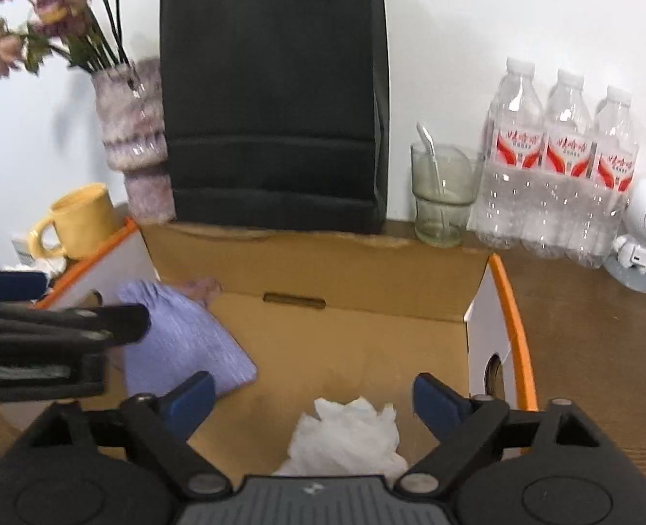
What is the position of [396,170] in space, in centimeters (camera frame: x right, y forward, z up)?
(9.5, 45.2, 12.0)

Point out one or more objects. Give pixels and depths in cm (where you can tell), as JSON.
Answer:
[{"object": "crumpled white paper", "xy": [347, 431]}, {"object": "black paper bag", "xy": [272, 101], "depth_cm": 34.2}, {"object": "yellow mug", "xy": [81, 220], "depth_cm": 40.3}, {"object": "tabletop", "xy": [606, 330], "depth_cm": 27.5}, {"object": "cardboard box", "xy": [363, 330], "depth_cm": 29.4}]

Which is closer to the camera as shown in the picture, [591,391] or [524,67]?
[591,391]

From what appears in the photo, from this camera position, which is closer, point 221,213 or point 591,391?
point 591,391

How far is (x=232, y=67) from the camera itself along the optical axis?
0.34 m

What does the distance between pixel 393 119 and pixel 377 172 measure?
0.400ft

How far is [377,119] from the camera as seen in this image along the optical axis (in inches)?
12.48

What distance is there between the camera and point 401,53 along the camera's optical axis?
37.5 centimetres

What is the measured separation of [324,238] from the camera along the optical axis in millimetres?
284

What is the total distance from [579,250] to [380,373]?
33.4 cm

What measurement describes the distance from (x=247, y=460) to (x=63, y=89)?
2.572 ft

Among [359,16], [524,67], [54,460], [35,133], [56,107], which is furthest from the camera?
[35,133]

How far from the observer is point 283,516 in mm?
45

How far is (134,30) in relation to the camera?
443 millimetres

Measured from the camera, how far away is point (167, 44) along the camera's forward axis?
33.5cm

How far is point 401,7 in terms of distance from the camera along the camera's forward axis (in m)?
0.34

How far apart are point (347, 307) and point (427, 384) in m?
0.20

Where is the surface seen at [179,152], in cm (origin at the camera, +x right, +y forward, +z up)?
(-17.2, 40.0, 13.6)
